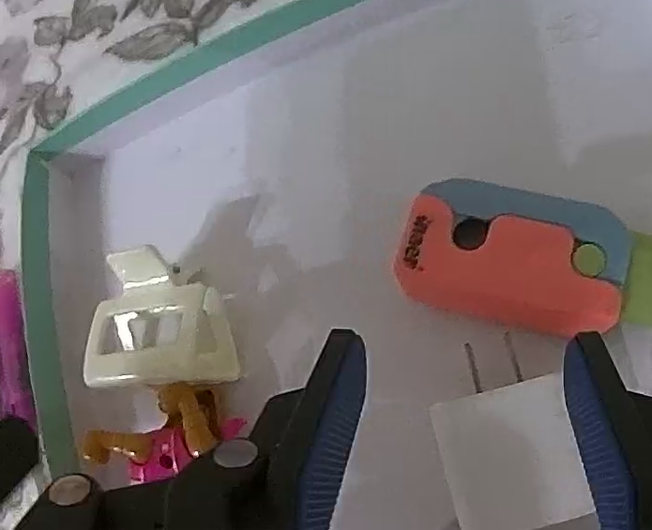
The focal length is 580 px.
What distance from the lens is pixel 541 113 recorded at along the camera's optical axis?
19.2cm

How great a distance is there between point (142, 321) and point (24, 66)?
0.724ft

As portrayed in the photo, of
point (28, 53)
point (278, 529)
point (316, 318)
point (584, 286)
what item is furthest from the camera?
point (28, 53)

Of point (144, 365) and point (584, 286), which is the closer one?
point (584, 286)

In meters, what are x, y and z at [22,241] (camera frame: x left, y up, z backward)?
(0.135, 0.006, -0.229)

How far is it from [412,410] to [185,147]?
0.145 m

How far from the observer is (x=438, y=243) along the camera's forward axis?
0.565 ft

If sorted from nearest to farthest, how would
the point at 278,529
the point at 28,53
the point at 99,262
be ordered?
the point at 278,529 → the point at 99,262 → the point at 28,53

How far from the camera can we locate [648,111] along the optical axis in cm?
17.8

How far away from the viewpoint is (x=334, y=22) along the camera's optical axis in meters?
0.221

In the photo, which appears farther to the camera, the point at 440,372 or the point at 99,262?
the point at 99,262

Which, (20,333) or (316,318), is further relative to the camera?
(20,333)

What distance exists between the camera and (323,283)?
8.10 inches

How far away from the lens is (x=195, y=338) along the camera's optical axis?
0.184 metres

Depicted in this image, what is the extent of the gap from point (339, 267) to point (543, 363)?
7.8 centimetres

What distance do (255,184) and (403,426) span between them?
108 millimetres

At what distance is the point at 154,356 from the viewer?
188 millimetres

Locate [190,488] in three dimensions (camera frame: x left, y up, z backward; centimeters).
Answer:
(2.0, -3.2, -7.7)

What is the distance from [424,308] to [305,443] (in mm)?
111

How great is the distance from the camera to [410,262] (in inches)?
6.82

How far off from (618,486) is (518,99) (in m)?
0.159

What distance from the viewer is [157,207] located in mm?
241

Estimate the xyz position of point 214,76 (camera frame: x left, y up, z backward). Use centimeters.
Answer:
(5.0, 7.8, -23.5)
